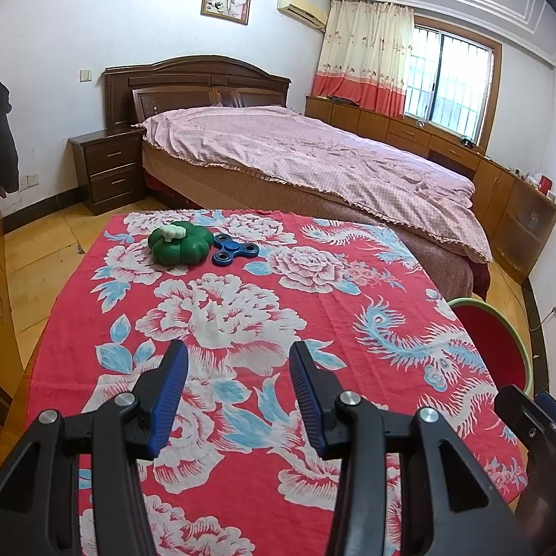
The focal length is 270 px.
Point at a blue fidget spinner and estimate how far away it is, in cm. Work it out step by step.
Pixel: (234, 251)
Edge pixels: (217, 249), (258, 254)
Size in the image = √((258 - 217)² + (254 - 249)²) = 41 px
Physical size ≈ 5.9 cm
Depth = focal length · physical size / size in the image = 270 · 5.9 / 41 = 38.9 cm
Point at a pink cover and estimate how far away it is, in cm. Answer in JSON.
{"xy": [303, 157], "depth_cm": 107.8}
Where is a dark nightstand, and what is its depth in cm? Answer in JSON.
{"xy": [108, 170], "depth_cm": 148.9}
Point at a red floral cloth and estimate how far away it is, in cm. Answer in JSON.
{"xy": [237, 321], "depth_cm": 30.0}
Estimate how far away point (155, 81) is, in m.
1.623
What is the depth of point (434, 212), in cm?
73.3
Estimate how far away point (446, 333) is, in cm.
29.7
